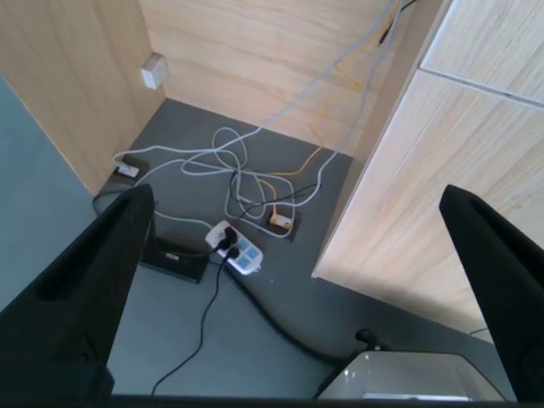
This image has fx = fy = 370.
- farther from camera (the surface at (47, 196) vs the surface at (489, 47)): surface at (47, 196)
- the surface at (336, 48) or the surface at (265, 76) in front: surface at (336, 48)
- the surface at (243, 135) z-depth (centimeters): 123
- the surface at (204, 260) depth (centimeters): 103
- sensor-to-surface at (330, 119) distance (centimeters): 113
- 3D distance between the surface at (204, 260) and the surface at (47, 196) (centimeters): 50
